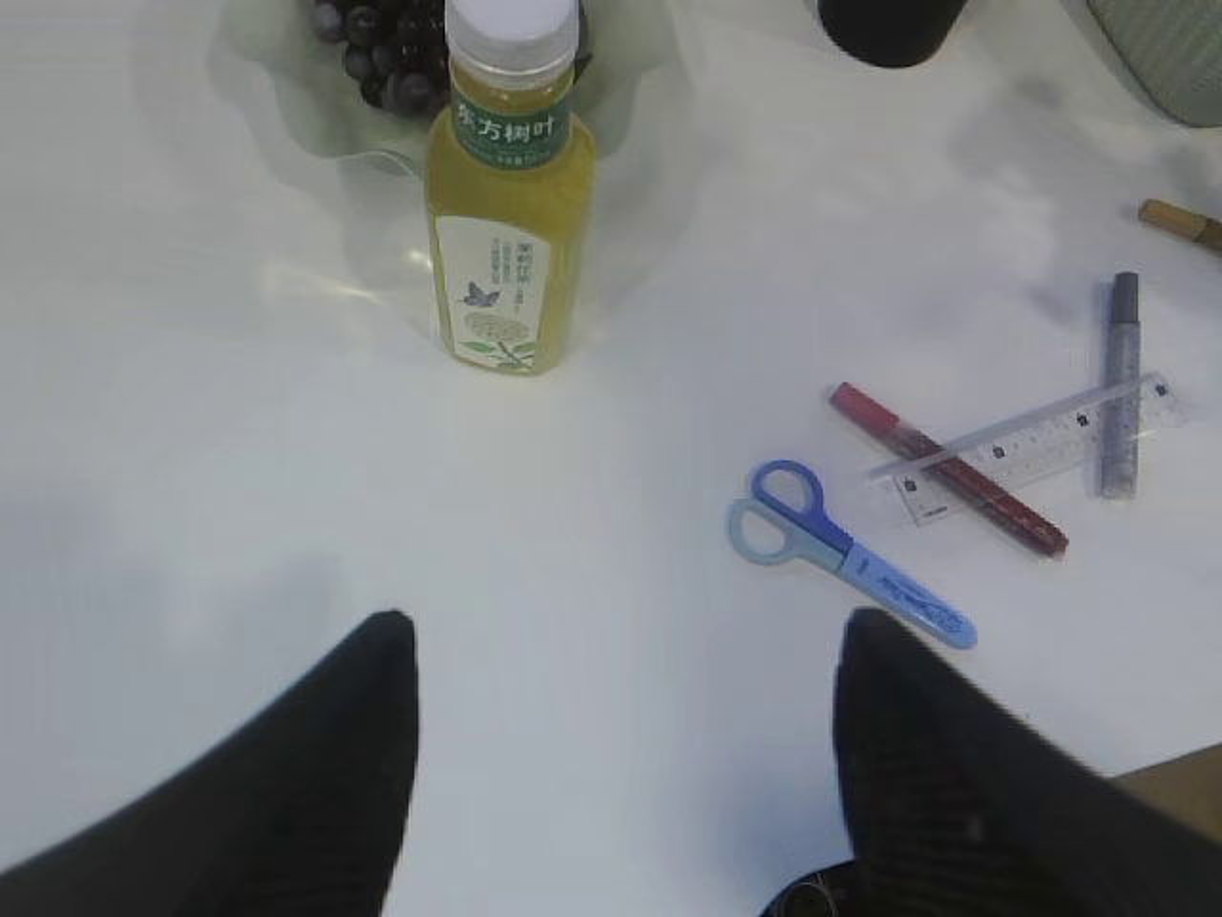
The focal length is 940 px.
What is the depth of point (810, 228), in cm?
51.0
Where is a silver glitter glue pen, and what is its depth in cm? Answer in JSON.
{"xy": [1121, 362], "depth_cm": 48.7}
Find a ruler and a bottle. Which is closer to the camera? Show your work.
Ruler: pixel (1051, 440), depth ≈ 46.6 cm
Bottle: pixel (510, 151), depth ≈ 31.5 cm
Compare the depths: 31.5 < 46.6
Closer to the camera: bottle
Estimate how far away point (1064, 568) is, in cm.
45.2
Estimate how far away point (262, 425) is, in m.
0.434
